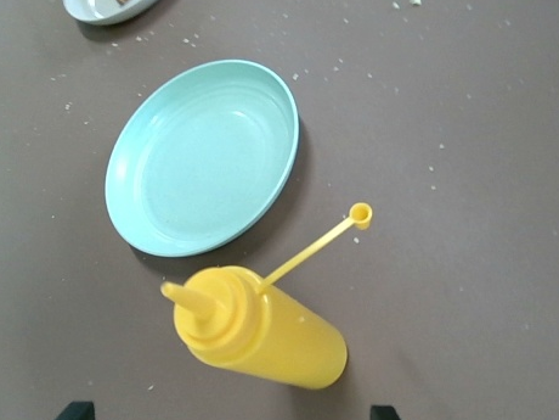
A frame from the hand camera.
1. How far does the hand need to go straight ahead to be even with the mint-green plate at 201,162? Tell me briefly.
29.0 centimetres from the fingertips.
2. How far should the fingers shift up or down, in the wrist frame, to be in line with the yellow squeeze bottle at 242,326? Answer in a sentence.
The yellow squeeze bottle at 242,326 is 2.1 centimetres up.
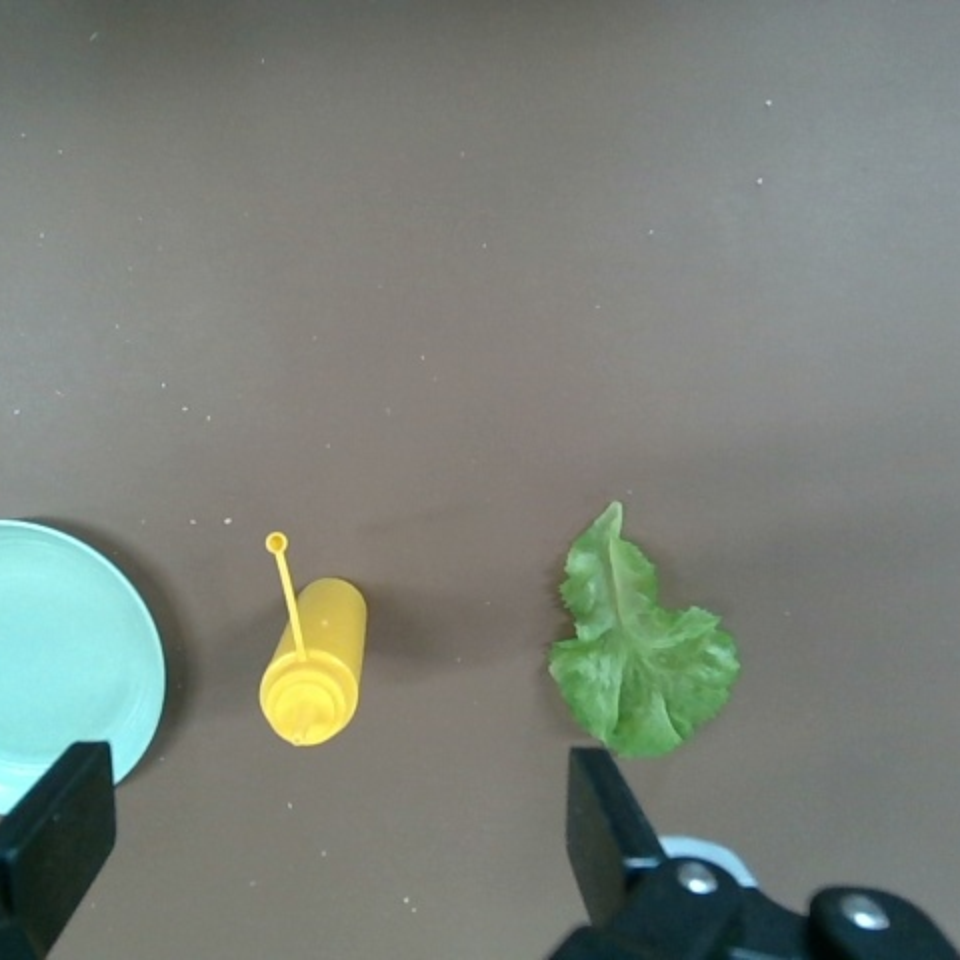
3. How far does the hand need to go straight ahead to be even with the yellow squeeze bottle at 317,669? Tell me briefly.
19.5 centimetres from the fingertips.
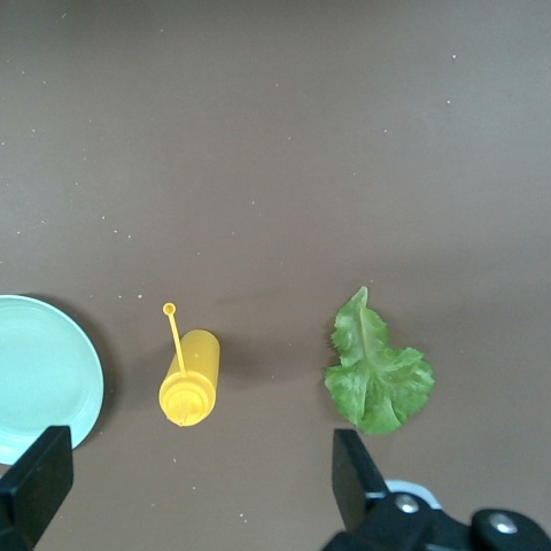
4. How far does the hand need to go straight ahead to be even with the yellow squeeze bottle at 188,389? Tell me briefly.
19.0 centimetres from the fingertips.
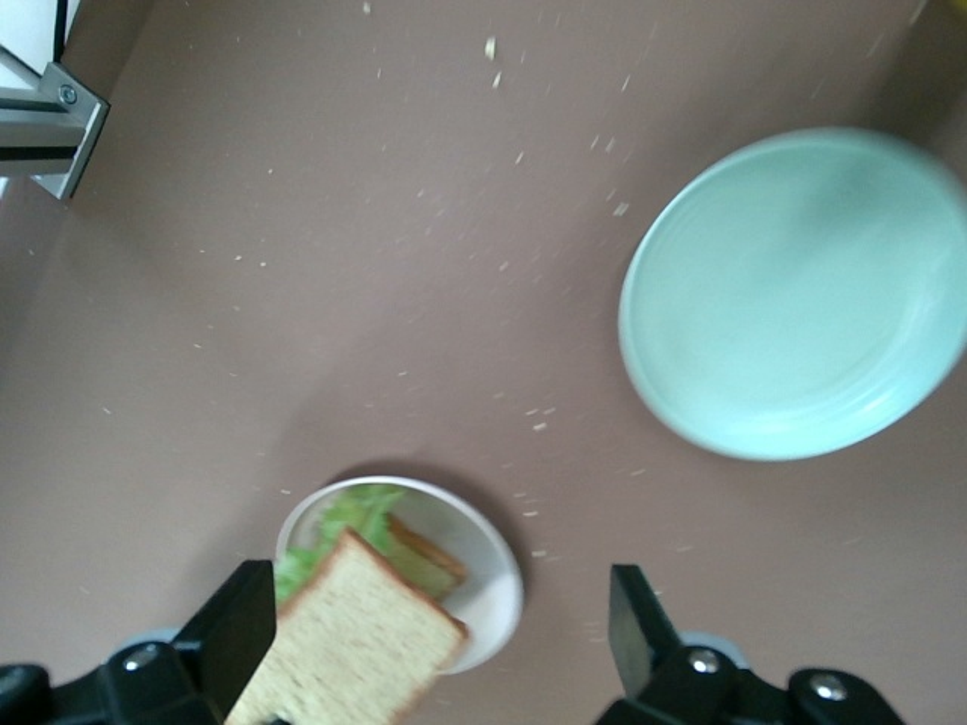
5. How far does the hand need to go straight ahead to be even with the lettuce at 360,506? Tell me briefly.
27.5 centimetres from the fingertips.
